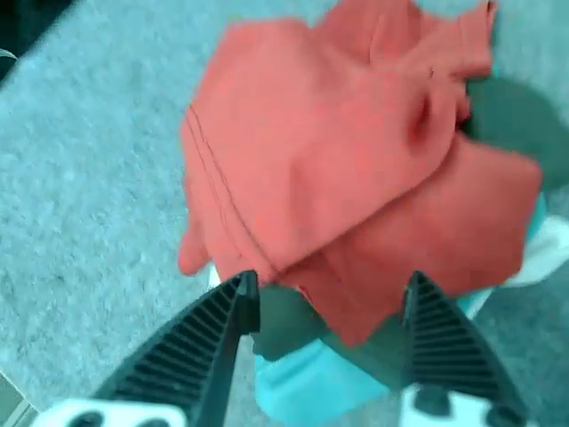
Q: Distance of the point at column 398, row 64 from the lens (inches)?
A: That's 9.8 inches.
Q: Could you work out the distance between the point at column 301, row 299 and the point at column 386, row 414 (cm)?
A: About 12.1 centimeters, straight-line.
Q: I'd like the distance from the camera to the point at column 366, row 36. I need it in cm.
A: Around 28.4 centimeters.
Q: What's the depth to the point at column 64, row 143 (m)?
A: That's 0.320 meters.
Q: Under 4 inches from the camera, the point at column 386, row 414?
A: No
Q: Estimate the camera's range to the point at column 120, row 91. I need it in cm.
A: Maybe 32.3 centimeters.
